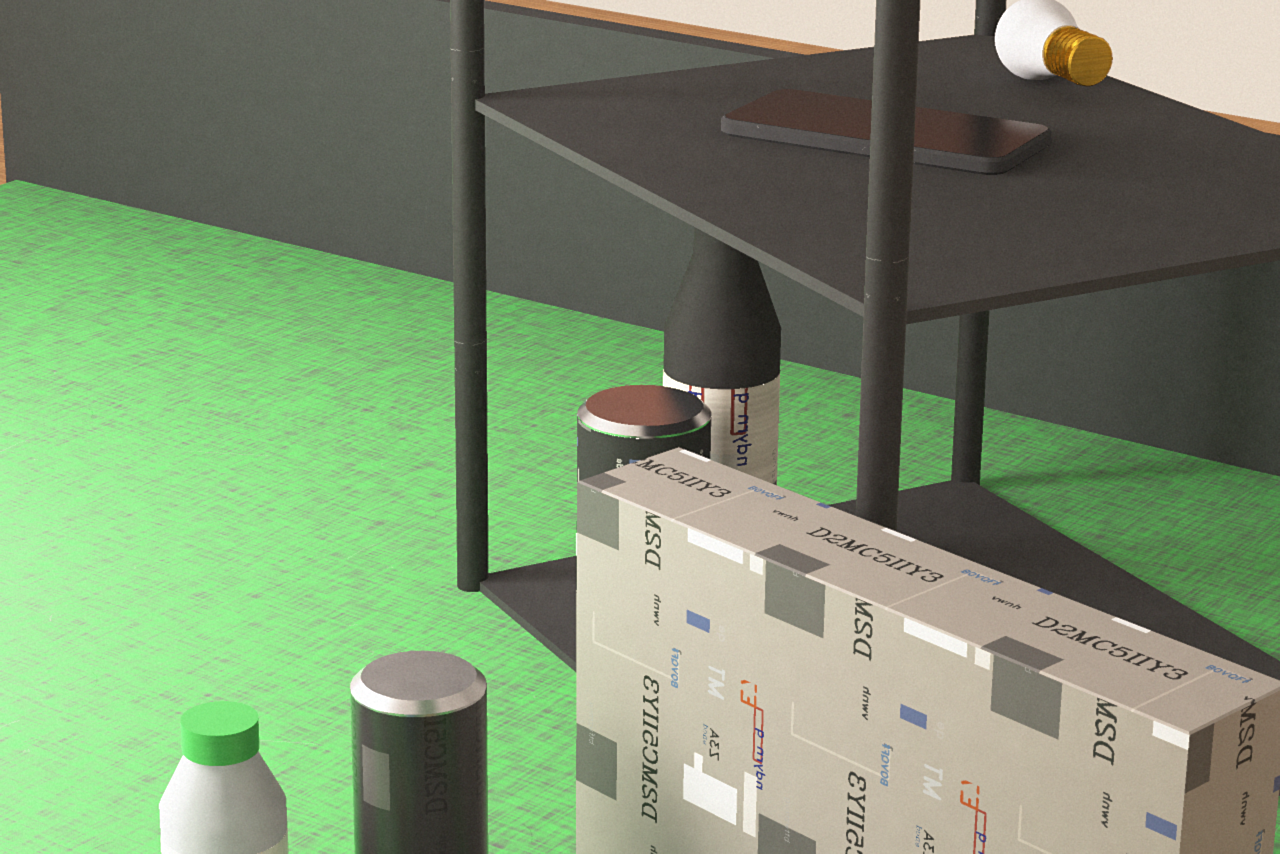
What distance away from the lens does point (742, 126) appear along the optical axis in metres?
1.393

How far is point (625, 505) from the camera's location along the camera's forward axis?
3.810ft

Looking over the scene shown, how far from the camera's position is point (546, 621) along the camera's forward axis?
1506 millimetres

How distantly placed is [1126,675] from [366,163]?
3.717 ft

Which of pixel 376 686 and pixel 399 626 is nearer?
pixel 376 686

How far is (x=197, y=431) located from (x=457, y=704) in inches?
26.53

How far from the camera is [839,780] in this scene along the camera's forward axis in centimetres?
110.8

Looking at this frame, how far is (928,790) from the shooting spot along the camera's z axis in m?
1.074

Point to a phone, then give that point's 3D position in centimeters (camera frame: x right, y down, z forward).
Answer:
(852, 131), at (9.9, -13.8, 137.8)

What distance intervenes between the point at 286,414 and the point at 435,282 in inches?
10.71

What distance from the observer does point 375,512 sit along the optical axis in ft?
5.424

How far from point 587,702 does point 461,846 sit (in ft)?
0.295

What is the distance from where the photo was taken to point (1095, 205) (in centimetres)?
129.8

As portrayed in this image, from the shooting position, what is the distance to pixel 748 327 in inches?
58.65

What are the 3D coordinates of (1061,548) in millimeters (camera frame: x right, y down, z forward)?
(228, 66, 1602)

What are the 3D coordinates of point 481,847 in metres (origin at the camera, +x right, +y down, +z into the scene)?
(-0.062, 0.165, 1.164)

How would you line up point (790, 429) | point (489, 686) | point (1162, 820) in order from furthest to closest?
point (790, 429), point (489, 686), point (1162, 820)

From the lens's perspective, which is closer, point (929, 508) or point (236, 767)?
point (236, 767)
